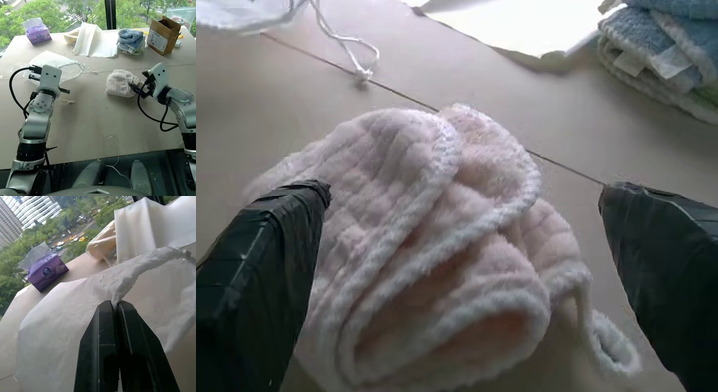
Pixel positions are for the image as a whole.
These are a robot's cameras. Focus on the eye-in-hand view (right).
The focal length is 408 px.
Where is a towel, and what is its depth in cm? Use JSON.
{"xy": [435, 250], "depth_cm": 14.4}
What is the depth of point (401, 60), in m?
0.34
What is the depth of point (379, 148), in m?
0.19
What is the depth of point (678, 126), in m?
0.29
